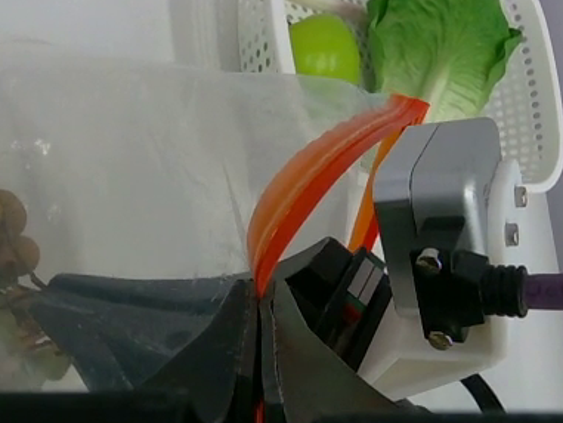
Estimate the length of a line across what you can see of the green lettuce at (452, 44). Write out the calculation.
Actual size ≈ 13.4 cm
Endpoints: (372, 59), (521, 33)
Size in the image = √((521 - 372)² + (59 - 33)²) = 151 px
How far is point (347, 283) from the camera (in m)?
0.18
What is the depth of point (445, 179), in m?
0.13
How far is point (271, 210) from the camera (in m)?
0.14
